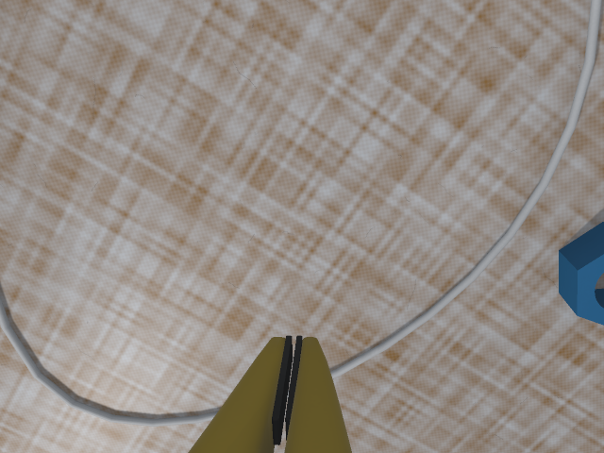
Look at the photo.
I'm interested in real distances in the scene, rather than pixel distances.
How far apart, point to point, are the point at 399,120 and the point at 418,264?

0.067 meters

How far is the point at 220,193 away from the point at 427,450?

0.178 meters

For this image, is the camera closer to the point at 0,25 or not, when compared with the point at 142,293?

yes

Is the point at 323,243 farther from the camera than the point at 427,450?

no

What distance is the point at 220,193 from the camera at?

0.224 meters

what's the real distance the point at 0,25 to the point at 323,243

0.157 meters

